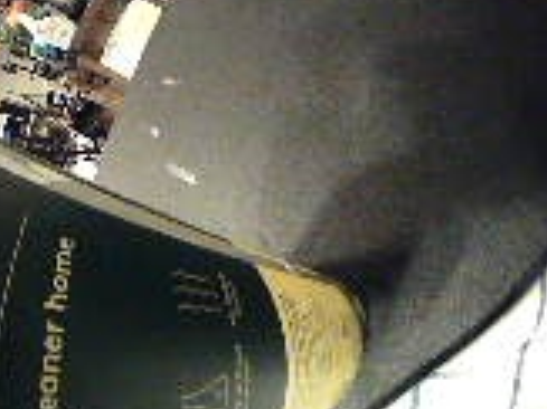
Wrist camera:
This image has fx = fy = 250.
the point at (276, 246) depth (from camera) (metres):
0.167
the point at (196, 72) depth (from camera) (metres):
0.244
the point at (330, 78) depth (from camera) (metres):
0.160
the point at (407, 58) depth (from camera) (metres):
0.133
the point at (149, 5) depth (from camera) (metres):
0.625
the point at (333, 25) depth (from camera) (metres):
0.162
